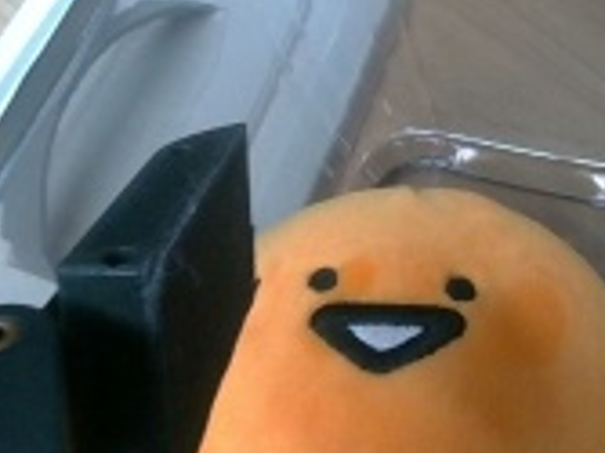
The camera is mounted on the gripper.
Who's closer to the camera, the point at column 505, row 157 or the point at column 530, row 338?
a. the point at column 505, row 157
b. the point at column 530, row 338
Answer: b
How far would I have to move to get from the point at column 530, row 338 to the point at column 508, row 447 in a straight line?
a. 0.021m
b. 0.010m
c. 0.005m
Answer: a
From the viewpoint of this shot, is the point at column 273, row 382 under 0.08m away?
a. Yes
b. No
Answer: b
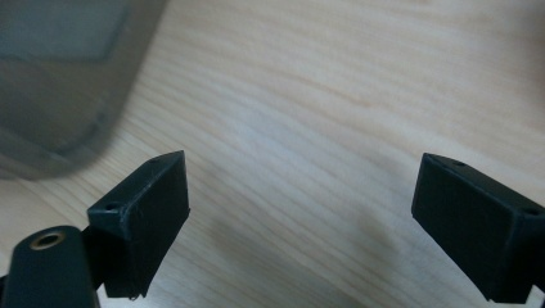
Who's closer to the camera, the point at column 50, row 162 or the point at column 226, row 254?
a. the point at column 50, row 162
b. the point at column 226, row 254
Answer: b
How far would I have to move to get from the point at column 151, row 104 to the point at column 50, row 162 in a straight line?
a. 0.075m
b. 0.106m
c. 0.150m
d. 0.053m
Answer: d
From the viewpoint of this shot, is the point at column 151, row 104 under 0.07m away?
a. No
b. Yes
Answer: a
